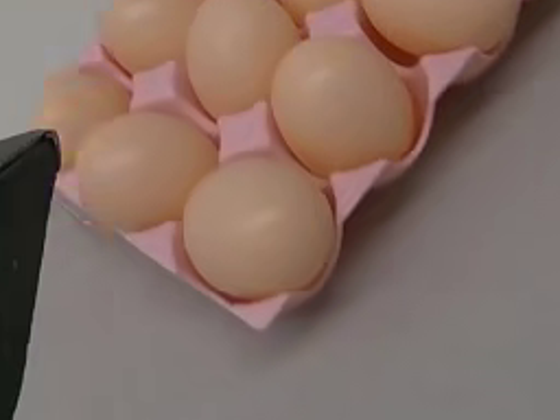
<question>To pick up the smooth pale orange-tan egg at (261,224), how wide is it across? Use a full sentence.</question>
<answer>The smooth pale orange-tan egg at (261,224) is roughly 4.2 centimeters across.</answer>
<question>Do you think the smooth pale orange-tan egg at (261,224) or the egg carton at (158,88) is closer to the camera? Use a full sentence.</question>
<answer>Out of the smooth pale orange-tan egg at (261,224) and the egg carton at (158,88), closest to the camera is the smooth pale orange-tan egg.</answer>
